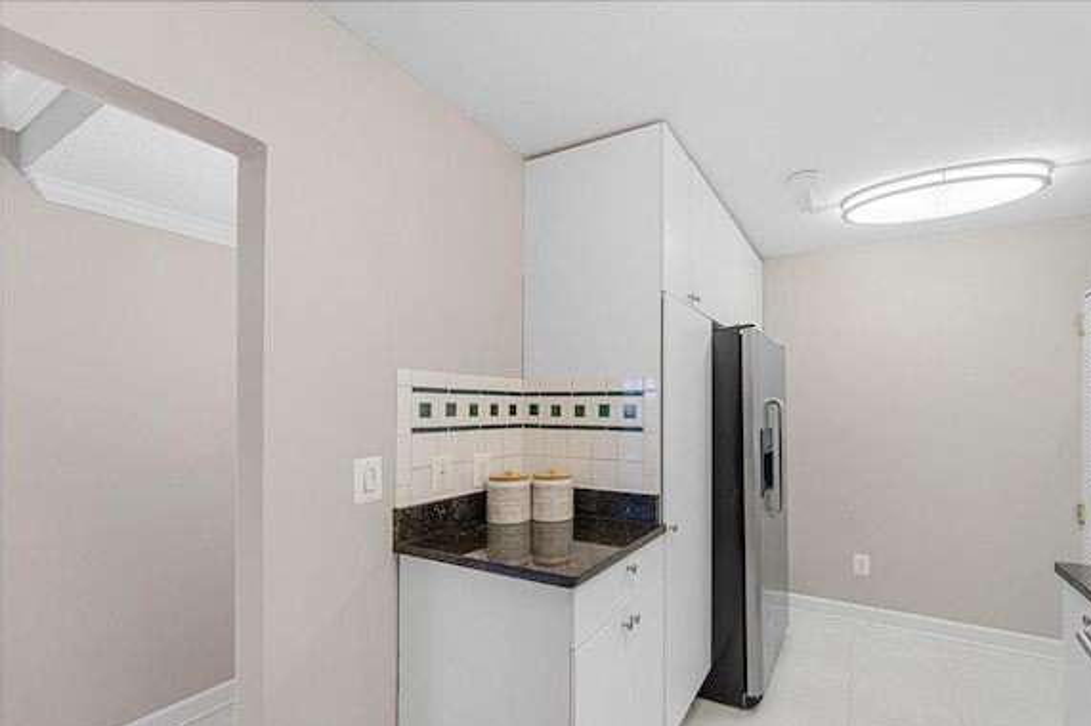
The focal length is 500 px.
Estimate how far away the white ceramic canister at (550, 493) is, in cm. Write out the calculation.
Edges: (552, 470), (552, 522)
Physical size: about 18.1 cm
Apparent size = 522 - 470 = 52 px
Distance = focal length * physical size / apparent size = 500 * 18.1 / 52 = 174.0 cm
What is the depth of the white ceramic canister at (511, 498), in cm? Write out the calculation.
Edges: (508, 470), (508, 525)
Physical size: about 18.4 cm
Apparent size = 525 - 470 = 55 px
Distance = focal length * physical size / apparent size = 500 * 18.4 / 55 = 167.3 cm
